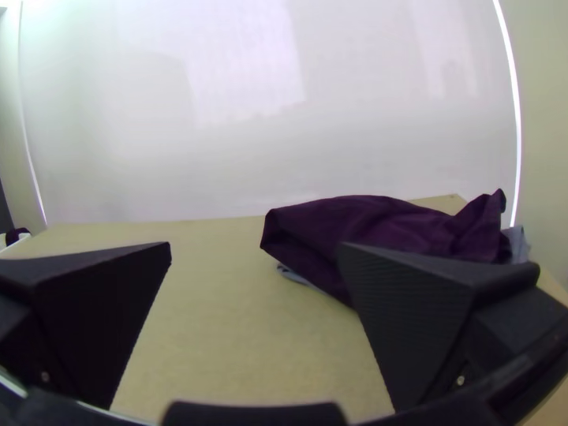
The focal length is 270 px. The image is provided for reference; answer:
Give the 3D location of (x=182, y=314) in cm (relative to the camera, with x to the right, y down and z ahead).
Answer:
(-12.0, 12.8, 30.0)

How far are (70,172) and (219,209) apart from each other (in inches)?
25.94

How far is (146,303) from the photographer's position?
0.081 meters

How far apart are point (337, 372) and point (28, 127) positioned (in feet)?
4.741

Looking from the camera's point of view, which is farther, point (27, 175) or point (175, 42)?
point (27, 175)

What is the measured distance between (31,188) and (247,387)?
4.702 feet

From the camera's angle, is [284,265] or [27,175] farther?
[27,175]

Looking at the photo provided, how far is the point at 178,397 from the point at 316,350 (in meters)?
0.133

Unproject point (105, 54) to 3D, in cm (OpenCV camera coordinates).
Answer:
(-57.1, -50.3, 62.0)

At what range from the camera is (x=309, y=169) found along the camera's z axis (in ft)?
2.164

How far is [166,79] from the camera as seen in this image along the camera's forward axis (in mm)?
632

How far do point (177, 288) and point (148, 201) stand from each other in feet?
1.693

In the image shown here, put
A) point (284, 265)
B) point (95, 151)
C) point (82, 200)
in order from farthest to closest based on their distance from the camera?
1. point (82, 200)
2. point (95, 151)
3. point (284, 265)

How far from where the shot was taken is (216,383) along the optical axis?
0.203 meters

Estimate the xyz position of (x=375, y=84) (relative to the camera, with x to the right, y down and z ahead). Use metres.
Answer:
(0.226, -0.295, 0.566)

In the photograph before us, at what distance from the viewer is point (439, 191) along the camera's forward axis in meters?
0.624

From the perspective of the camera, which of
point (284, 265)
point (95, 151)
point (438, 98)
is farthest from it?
point (95, 151)

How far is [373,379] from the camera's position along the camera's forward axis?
0.187 meters

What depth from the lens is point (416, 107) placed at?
22.33 inches

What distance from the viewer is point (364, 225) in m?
0.331

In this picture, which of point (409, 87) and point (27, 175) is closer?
point (409, 87)

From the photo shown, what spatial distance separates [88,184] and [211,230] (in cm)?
62.6

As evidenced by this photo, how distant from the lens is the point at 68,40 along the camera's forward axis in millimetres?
611
